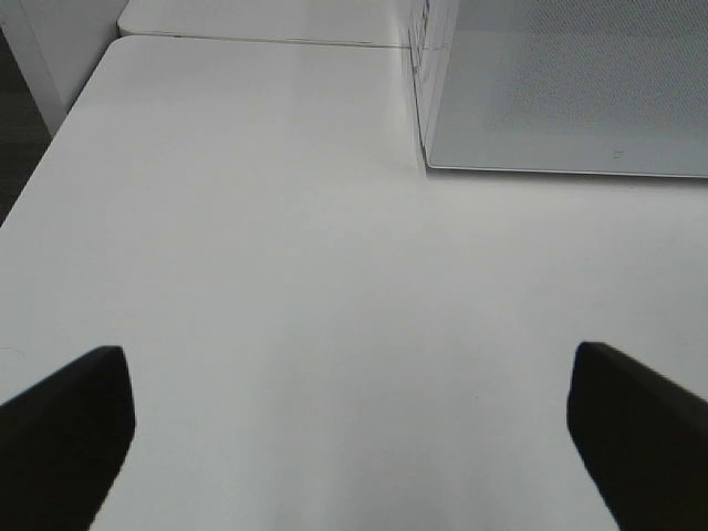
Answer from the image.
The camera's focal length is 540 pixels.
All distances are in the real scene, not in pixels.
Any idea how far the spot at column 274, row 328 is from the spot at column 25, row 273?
204mm
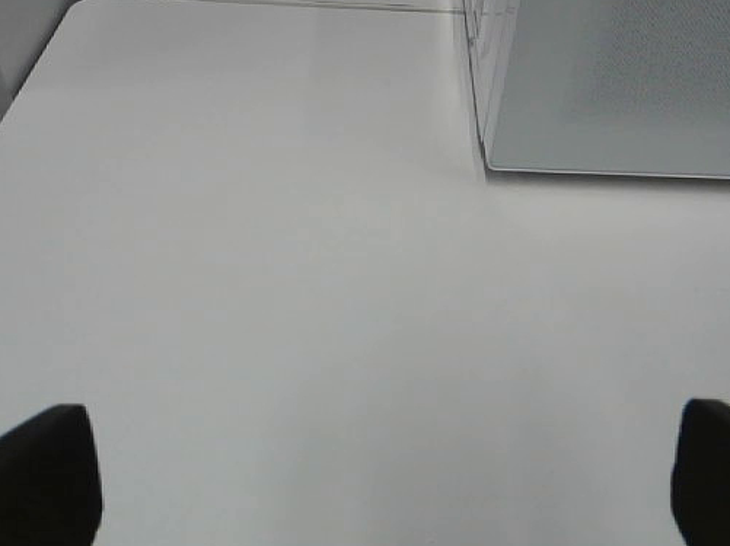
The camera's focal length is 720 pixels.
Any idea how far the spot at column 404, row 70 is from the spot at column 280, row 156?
150mm
